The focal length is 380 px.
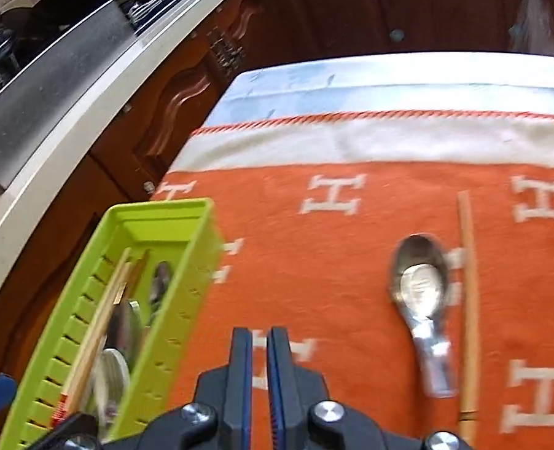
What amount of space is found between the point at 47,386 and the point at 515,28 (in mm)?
1251

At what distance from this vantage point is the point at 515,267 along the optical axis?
21.6cm

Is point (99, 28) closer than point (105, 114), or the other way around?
point (105, 114)

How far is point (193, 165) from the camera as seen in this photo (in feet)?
1.338

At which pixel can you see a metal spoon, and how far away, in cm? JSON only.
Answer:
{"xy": [422, 302], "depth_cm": 22.1}

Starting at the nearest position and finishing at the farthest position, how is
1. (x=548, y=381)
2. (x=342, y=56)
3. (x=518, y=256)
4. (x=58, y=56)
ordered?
(x=548, y=381), (x=518, y=256), (x=58, y=56), (x=342, y=56)

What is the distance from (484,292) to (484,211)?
6.9cm

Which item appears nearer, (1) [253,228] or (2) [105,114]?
(1) [253,228]

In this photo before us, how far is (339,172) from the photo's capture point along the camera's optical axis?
32.6cm

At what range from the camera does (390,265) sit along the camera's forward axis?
0.826 ft

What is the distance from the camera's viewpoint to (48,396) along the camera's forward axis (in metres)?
0.243

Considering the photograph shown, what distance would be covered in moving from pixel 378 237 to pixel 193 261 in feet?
0.446

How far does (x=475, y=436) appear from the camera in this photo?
16.2 centimetres

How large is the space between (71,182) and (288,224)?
0.284 metres

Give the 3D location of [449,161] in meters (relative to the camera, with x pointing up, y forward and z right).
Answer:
(0.054, 0.292, 0.146)

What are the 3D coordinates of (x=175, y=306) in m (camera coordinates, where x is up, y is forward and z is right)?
(-0.055, 0.244, -0.069)

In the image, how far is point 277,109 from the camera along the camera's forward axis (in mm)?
434

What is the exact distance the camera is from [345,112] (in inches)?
14.84
